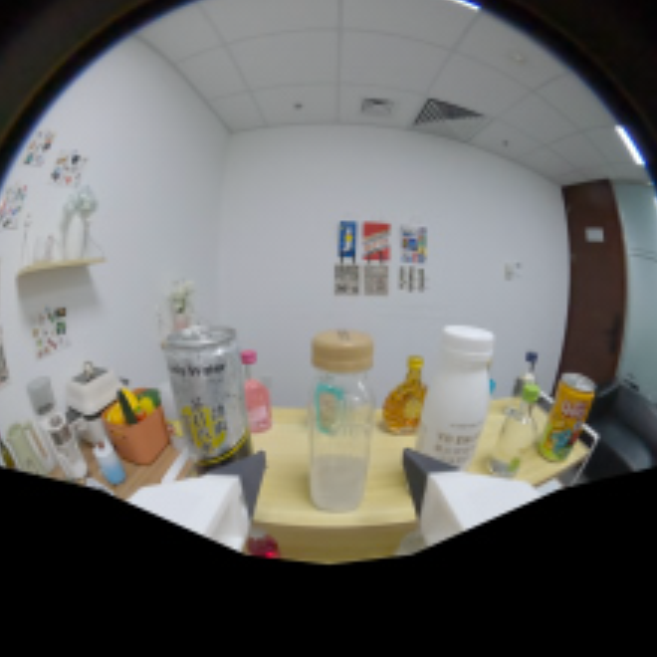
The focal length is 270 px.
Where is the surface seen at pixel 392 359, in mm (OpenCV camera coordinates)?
(527, 258, 2090)

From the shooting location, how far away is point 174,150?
1.023 meters

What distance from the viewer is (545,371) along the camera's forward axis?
212.2 cm

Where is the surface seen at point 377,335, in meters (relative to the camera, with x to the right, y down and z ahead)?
(0.391, 0.059, 2.047)

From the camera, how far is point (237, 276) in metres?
1.958

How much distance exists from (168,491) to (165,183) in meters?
1.549

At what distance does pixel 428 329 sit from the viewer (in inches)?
79.84

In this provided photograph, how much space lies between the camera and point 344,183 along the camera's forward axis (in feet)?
5.899

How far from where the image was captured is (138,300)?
99.3cm

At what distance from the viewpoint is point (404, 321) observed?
201.6cm

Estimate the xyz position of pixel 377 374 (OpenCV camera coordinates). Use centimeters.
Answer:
(40.9, 38.5, 212.0)

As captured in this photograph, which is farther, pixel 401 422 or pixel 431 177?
pixel 431 177

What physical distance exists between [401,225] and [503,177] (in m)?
1.270

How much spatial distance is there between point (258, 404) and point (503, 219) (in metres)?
2.501

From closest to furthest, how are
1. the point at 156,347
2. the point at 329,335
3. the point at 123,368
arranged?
1. the point at 329,335
2. the point at 123,368
3. the point at 156,347

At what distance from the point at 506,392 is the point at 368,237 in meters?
2.049

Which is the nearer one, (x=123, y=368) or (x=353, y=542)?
(x=353, y=542)

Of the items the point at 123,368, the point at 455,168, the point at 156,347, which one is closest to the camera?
the point at 123,368

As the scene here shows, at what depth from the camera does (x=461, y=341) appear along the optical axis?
0.503 feet

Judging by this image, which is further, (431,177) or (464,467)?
(431,177)

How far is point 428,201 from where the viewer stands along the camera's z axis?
1.810 m

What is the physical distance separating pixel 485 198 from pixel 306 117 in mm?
1669

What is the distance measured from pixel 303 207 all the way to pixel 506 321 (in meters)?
2.025
